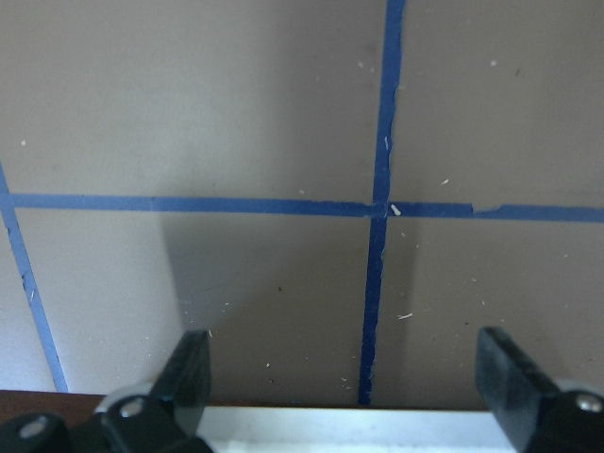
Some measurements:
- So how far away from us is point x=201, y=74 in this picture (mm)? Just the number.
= 242
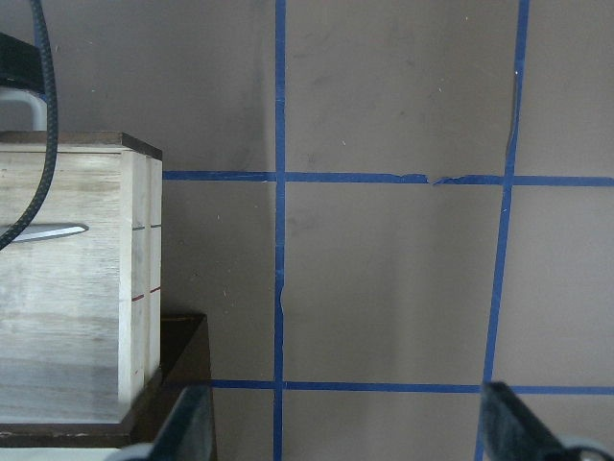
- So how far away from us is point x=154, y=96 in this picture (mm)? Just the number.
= 451
